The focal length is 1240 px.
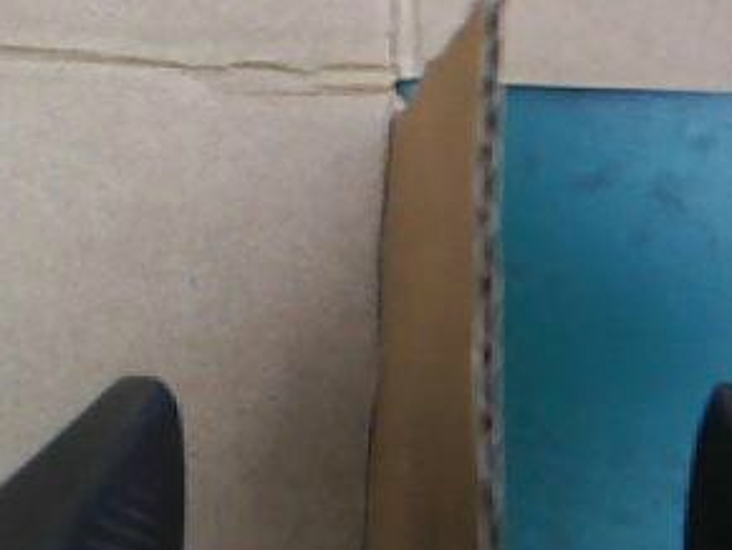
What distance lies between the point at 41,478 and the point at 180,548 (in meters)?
0.028

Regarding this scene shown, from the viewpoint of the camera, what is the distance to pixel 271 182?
0.169m

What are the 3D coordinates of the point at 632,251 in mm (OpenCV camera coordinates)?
(35, -3, 165)

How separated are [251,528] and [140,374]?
0.026 metres

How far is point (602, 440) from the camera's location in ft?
0.556

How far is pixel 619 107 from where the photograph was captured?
0.162 m

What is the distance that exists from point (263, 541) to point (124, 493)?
7.7cm

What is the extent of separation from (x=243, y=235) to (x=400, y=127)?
0.089 ft

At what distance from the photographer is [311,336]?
0.172 metres

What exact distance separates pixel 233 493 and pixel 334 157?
0.159 ft

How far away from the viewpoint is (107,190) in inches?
6.78

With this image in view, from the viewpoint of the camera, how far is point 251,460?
17.6 cm

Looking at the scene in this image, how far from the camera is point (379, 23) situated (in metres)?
0.164

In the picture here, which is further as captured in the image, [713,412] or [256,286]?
[256,286]

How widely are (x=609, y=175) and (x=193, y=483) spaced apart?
71 mm

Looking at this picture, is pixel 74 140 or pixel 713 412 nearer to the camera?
pixel 713 412

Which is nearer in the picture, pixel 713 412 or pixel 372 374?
pixel 713 412

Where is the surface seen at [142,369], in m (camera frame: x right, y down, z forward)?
(-0.031, 0.013, 0.176)

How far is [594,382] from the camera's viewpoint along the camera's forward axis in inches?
6.62

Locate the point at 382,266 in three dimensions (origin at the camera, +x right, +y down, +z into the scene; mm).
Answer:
(2, -1, 169)

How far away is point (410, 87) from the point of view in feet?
0.539
